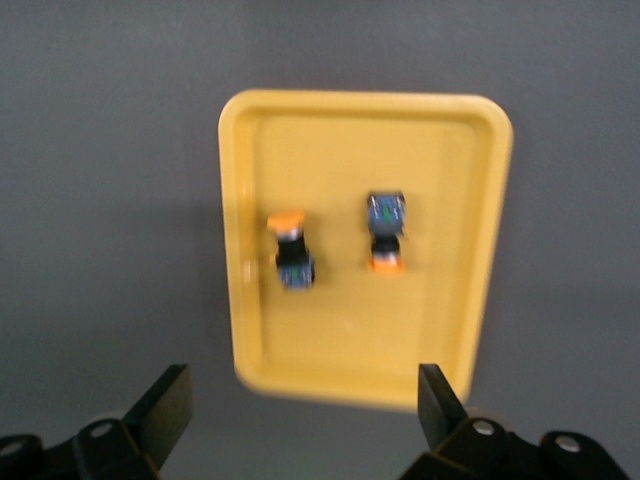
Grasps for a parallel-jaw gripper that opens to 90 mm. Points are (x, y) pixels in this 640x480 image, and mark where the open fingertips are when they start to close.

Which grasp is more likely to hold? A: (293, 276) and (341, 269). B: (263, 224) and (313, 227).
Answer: B

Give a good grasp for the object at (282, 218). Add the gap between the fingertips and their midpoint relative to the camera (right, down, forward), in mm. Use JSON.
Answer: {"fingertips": [[270, 251], [318, 244]], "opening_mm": 54, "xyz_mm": [-31, 7, 417]}

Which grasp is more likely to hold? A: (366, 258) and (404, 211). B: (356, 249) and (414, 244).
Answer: B

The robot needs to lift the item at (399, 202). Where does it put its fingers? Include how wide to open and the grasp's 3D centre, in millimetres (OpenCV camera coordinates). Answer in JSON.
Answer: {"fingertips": [[358, 229], [411, 230]], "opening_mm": 53, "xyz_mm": [64, -12, 396]}

